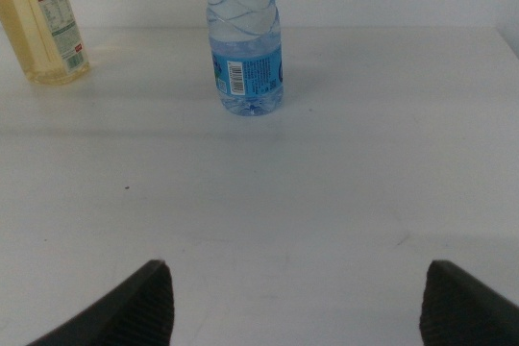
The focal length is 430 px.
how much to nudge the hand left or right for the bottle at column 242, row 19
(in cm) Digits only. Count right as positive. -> -3.6
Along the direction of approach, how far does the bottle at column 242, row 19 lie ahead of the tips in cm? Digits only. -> 28.8
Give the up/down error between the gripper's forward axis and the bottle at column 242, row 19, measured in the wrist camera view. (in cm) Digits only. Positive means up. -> +6.4
